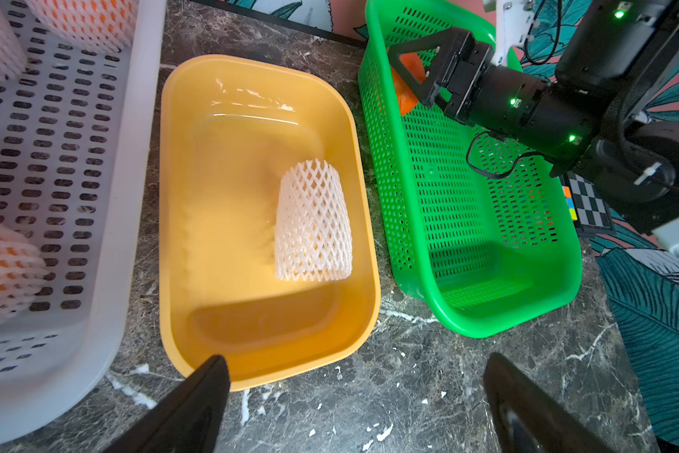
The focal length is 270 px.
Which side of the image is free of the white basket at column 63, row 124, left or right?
right
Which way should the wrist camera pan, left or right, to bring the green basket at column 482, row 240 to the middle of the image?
right
